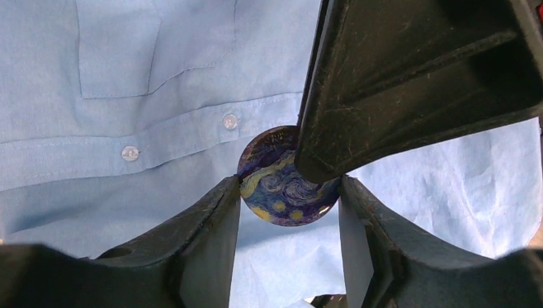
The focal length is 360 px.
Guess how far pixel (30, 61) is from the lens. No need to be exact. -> 25 centimetres
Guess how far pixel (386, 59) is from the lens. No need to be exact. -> 9 centimetres
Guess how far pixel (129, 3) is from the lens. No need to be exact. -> 28 centimetres
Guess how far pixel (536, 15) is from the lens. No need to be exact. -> 8 centimetres
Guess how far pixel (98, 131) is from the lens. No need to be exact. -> 26 centimetres
